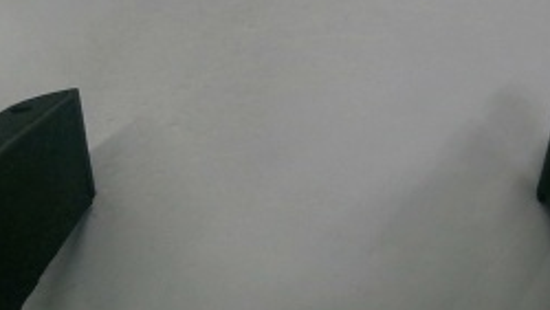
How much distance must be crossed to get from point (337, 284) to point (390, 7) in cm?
6.8

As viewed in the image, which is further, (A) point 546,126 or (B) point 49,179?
(A) point 546,126

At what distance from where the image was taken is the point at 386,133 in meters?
0.104

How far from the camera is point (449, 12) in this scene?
4.54 inches

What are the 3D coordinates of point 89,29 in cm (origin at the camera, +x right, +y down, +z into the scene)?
(-4.4, -3.0, 11.3)

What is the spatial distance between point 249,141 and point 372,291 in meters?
0.039

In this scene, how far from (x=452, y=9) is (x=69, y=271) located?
0.343 ft

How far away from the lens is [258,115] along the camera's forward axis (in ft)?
0.346

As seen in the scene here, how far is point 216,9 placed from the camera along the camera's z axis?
0.115 m

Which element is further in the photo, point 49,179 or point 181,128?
point 181,128

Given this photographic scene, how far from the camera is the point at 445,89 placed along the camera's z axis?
10.8 cm

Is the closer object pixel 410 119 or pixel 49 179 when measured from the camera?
pixel 49 179

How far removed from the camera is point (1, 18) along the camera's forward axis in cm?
11.4

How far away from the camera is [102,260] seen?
95mm

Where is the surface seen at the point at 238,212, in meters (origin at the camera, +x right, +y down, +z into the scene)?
(-0.007, 0.011, 0.098)

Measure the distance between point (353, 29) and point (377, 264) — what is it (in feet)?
0.181

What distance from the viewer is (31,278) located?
0.073 meters

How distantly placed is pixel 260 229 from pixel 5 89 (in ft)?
0.217

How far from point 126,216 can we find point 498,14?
0.326 ft

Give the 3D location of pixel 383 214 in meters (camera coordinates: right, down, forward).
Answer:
(0.022, 0.012, 0.098)

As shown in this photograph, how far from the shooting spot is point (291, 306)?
0.302ft
